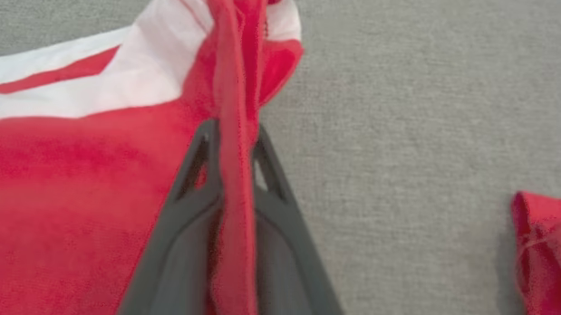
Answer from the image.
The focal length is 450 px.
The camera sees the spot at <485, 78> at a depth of 23 cm.
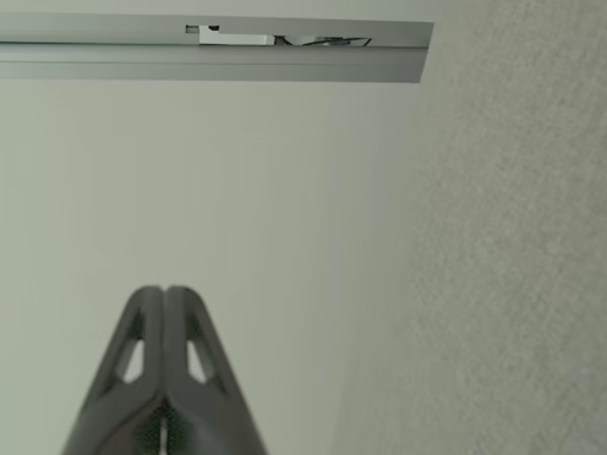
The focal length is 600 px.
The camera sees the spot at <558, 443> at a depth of 22 cm.
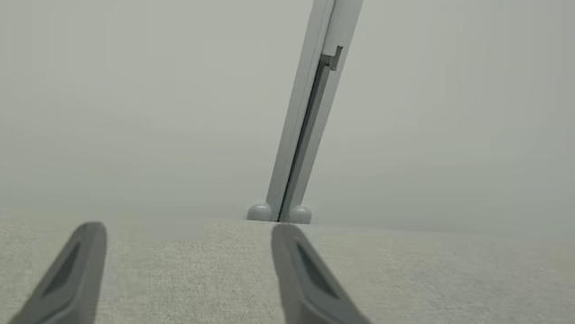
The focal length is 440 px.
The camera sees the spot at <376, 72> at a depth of 71 cm.
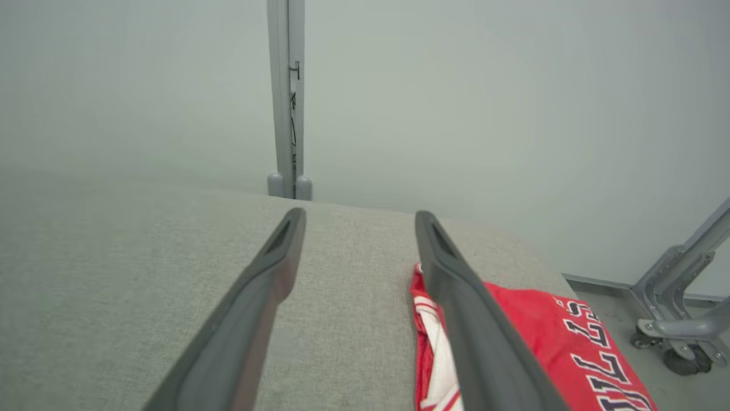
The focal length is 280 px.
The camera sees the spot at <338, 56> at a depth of 54 cm.
